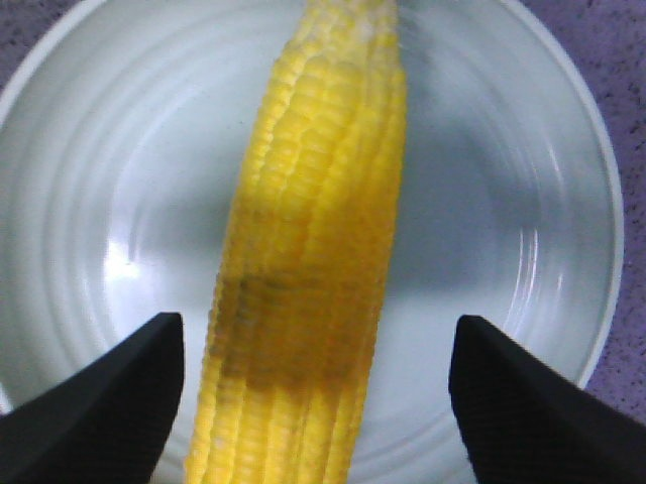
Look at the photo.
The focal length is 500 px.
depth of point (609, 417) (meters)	0.076
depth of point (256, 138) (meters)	0.125
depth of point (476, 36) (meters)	0.149
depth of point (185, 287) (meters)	0.165
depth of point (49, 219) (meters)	0.151
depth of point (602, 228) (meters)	0.168
